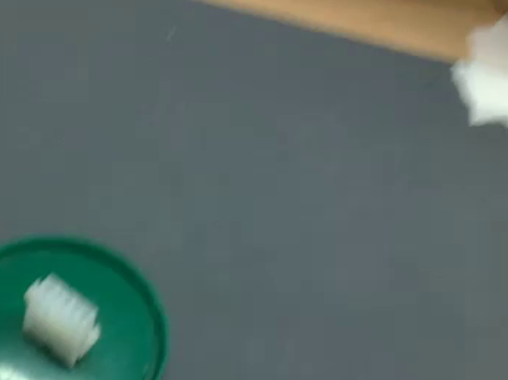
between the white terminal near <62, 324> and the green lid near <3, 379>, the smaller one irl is the white terminal.
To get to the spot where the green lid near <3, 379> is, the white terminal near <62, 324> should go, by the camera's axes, 22 millimetres to the left, 20 millimetres down and 2 millimetres forward.
